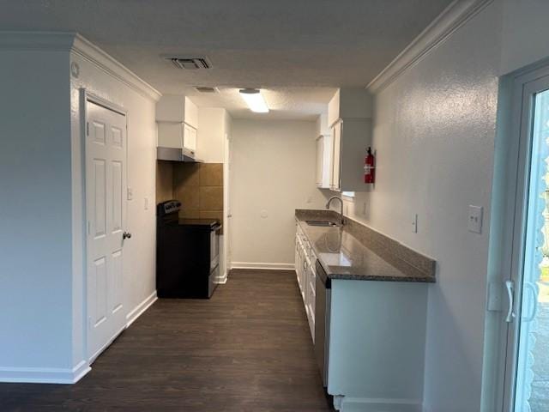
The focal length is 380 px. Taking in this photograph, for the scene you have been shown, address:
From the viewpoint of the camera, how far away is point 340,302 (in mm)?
2391

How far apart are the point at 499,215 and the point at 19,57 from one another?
9.94 feet

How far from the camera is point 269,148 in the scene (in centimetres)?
622

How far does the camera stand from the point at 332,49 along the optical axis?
106 inches

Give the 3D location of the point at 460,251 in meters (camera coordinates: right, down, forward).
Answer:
(0.94, 0.23, 1.95)

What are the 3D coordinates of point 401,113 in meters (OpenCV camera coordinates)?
(0.96, -0.69, 2.88)

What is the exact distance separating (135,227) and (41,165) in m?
1.38

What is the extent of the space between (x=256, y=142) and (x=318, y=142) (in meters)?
1.05

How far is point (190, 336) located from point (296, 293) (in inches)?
69.9

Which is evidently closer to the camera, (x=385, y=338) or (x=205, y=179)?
(x=385, y=338)

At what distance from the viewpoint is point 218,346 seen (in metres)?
3.30

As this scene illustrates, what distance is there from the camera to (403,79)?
2865mm

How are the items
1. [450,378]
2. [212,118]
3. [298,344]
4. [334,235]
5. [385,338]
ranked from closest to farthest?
1. [450,378]
2. [385,338]
3. [298,344]
4. [334,235]
5. [212,118]

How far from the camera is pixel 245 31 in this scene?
239cm

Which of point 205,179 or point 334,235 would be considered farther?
point 205,179

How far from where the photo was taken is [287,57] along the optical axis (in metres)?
2.88

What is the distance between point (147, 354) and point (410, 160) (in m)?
2.52

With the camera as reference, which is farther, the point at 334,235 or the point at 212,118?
the point at 212,118

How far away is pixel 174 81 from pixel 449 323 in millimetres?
3098

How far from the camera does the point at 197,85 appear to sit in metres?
3.83

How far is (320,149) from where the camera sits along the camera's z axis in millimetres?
5547

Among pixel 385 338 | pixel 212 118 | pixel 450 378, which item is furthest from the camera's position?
pixel 212 118

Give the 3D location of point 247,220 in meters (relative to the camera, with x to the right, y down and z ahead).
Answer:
(-0.44, 0.23, 6.30)
